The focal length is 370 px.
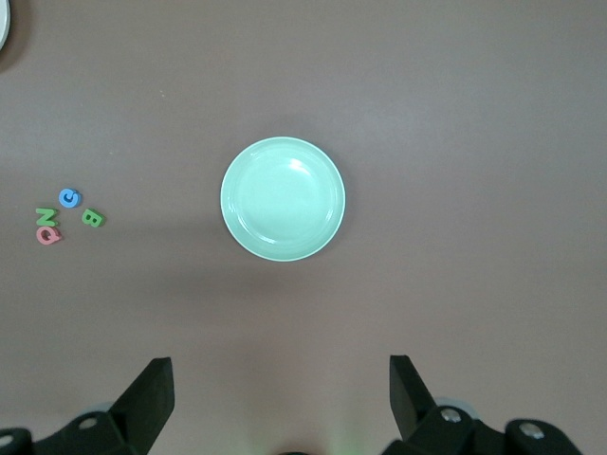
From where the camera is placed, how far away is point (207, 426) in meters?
0.683

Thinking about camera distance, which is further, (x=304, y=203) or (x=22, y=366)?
(x=22, y=366)

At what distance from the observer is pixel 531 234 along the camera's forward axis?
0.603 metres

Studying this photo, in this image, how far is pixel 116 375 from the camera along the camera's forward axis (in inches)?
26.38

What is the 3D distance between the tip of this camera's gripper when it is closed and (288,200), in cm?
45.4

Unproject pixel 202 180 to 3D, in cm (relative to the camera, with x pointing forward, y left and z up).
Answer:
(60.5, 17.0, 8.0)

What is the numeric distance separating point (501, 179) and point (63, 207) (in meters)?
0.731

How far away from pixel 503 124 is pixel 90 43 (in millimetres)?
664

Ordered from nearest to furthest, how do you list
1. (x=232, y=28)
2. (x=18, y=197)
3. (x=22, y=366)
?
1. (x=232, y=28)
2. (x=18, y=197)
3. (x=22, y=366)

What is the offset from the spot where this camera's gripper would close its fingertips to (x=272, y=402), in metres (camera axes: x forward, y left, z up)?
(0.507, 0.050, -0.259)

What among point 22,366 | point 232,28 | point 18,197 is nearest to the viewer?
point 232,28

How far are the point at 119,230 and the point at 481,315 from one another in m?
0.637

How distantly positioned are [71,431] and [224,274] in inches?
21.17

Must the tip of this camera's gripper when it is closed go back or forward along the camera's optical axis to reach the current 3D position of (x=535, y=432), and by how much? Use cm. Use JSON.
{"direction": "back", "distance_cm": 7.1}

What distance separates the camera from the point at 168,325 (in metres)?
0.651

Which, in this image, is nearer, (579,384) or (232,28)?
(232,28)

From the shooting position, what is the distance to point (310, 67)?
0.570 meters

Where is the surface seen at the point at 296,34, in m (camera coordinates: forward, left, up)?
(0.563, 0.014, 0.300)

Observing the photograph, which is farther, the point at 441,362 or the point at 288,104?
the point at 441,362

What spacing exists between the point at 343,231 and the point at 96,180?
1.387 feet

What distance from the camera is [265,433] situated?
2.238 feet

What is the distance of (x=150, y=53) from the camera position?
573 millimetres

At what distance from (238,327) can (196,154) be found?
1.000 ft

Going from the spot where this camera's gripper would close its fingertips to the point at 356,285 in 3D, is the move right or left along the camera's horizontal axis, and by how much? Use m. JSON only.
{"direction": "right", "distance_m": 0.097}

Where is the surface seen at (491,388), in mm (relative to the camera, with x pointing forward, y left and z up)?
(652, -334, -286)

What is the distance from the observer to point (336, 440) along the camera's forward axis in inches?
26.79

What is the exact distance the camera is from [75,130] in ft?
1.958
